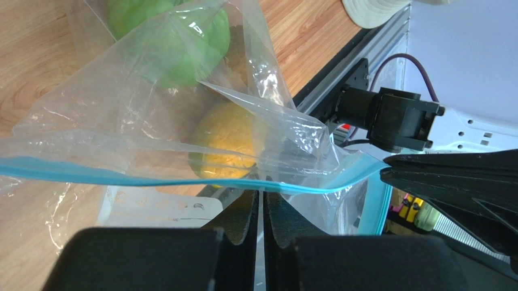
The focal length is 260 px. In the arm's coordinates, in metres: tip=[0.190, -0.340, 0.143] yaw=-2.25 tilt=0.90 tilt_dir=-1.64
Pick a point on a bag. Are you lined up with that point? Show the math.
Bag: pixel (171, 124)
Where the gripper would land if lowered vertically: (156, 127)
Error right in the image ~ 0.015 m
Error up in the image ~ -0.001 m
Image right, in the arm's axes = (cos(yaw), sin(yaw)) = (cos(-2.25), sin(-2.25)) = (-0.628, -0.778)
Image up, in the arm's axes = (-sin(yaw), cos(yaw)) = (0.778, -0.628)
Move = error right * image right + error up * image up = 0.015 * (-0.628, -0.778) + (-0.001) * (0.778, -0.628) = (-0.010, -0.011) m
Goal = tip + move = (0.190, -0.340) + (-0.010, -0.011) = (0.180, -0.351) m
Length of the move = sqrt((-0.010)**2 + (-0.011)**2) = 0.015 m
Lined up (within 0.02 m)? 0.015 < 0.02, so yes
